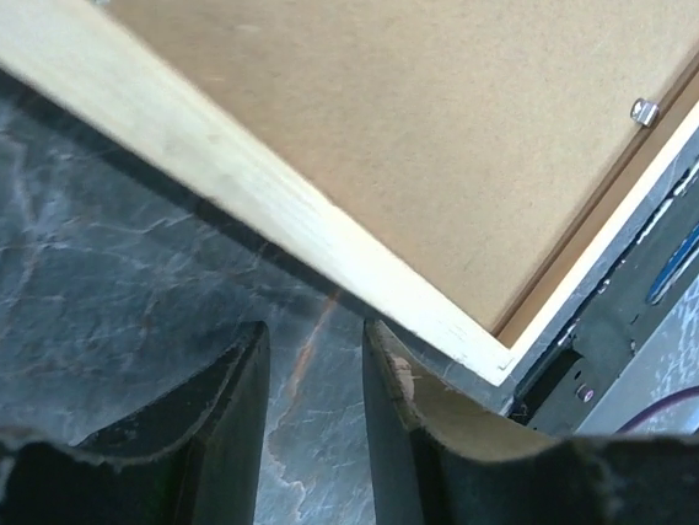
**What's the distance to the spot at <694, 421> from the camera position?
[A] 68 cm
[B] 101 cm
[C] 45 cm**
[A] 68 cm

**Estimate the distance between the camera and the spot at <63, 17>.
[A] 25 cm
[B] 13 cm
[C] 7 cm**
[C] 7 cm

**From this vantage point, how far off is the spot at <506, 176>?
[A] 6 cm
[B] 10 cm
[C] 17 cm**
[C] 17 cm

